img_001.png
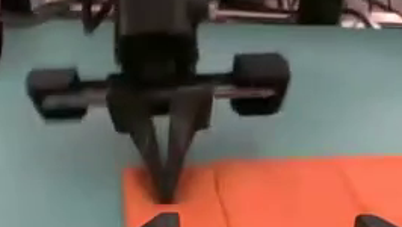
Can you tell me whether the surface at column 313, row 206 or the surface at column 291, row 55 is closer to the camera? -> the surface at column 313, row 206
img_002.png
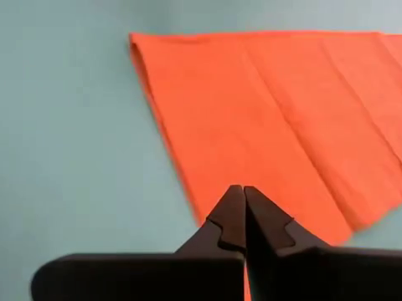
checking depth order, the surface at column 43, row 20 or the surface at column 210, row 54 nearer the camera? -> the surface at column 43, row 20
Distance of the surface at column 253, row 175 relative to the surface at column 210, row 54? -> 144mm
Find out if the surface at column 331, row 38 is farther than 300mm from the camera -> yes
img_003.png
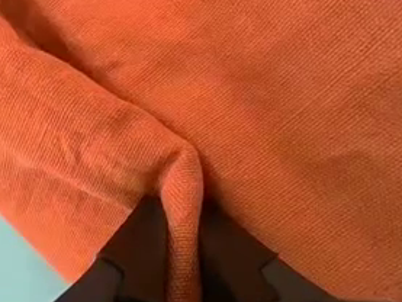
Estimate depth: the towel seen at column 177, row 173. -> 103mm
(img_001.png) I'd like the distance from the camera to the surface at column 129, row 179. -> 362mm
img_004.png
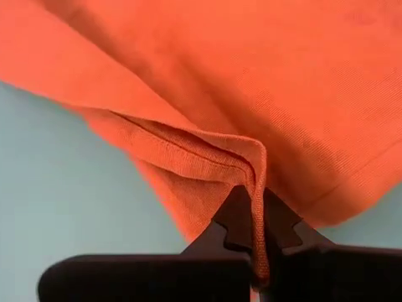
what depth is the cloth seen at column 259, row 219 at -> 77mm
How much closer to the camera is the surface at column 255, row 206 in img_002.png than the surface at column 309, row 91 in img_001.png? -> 416mm
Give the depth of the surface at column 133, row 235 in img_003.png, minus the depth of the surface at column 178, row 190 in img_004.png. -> -72mm
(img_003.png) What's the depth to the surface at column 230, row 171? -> 111mm
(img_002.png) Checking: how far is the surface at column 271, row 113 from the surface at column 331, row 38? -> 195mm
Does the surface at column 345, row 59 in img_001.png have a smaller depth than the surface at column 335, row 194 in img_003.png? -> no
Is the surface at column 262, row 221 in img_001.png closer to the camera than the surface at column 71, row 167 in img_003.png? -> no
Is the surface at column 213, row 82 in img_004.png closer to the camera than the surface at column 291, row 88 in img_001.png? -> yes
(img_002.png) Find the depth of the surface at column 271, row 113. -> 280mm
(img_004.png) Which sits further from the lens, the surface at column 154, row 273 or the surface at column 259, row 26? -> the surface at column 259, row 26
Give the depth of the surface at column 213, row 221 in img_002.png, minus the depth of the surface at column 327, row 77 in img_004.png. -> -70mm
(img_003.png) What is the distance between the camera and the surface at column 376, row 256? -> 102mm
